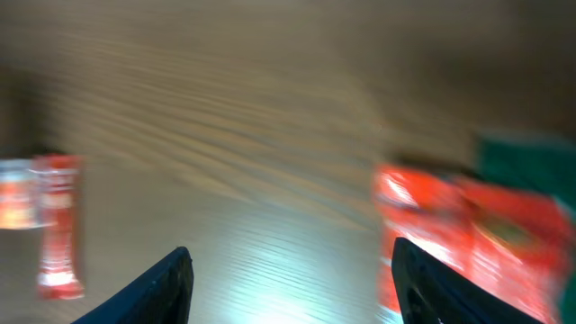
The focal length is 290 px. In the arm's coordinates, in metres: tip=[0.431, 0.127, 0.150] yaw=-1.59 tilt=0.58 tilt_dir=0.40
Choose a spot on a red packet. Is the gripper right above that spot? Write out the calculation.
Red packet: at (57, 167)
Spot straight below the gripper: (335, 218)
Offset right in the image ≈ -0.304 m
Offset up in the image ≈ 0.047 m
Image right, in the arm's axes = (cos(yaw), sin(yaw)) = (cos(-1.59), sin(-1.59)) = (-0.019, -1.000)
Image up, in the arm's axes = (-sin(yaw), cos(yaw)) = (1.000, -0.019)
Move = offset right * image right + offset up * image up = -0.304 * (-0.019, -1.000) + 0.047 * (1.000, -0.019) = (0.053, 0.303) m
Target = tip + move = (0.431, 0.127) + (0.053, 0.303) = (0.484, 0.430) m
Length of the move = sqrt(0.053^2 + 0.303^2) = 0.308 m
Lined up (within 0.02 m)? 0.308 >= 0.02, so no
